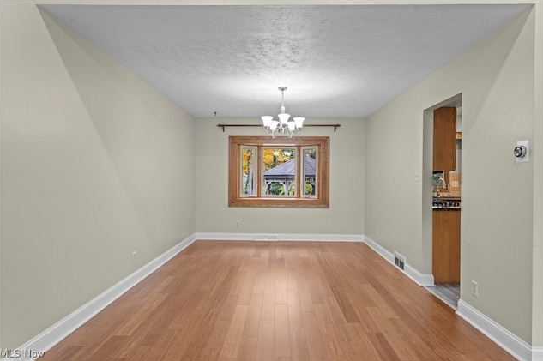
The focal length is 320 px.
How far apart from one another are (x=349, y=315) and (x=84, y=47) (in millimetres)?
3325

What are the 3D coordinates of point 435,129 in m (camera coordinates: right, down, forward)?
(1.96, -0.61, 3.83)

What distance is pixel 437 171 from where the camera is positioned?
387 cm

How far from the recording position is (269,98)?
4.64 metres

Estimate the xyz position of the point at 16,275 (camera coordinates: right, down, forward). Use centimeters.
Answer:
(-165, 62, 206)

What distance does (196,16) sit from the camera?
91.6 inches

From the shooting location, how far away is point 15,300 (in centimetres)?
205

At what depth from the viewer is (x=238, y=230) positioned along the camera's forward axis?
645cm

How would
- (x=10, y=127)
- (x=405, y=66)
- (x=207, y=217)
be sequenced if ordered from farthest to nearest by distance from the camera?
1. (x=207, y=217)
2. (x=405, y=66)
3. (x=10, y=127)

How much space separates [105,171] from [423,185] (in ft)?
11.5

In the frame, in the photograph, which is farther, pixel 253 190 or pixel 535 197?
pixel 253 190

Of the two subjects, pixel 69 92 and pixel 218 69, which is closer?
pixel 69 92

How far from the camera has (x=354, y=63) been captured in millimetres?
3275

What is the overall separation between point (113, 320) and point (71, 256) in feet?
2.23

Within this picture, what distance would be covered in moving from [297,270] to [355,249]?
1807 millimetres

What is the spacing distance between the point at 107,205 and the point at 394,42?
306 centimetres

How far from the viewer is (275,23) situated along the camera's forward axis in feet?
7.95

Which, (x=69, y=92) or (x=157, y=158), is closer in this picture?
(x=69, y=92)

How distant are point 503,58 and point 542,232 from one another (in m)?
1.32

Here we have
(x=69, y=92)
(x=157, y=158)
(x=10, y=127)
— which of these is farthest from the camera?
(x=157, y=158)

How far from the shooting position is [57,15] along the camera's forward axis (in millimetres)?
2347

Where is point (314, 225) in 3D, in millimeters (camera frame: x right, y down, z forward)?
(863, 917, 6430)

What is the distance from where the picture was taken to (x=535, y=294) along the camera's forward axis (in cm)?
216
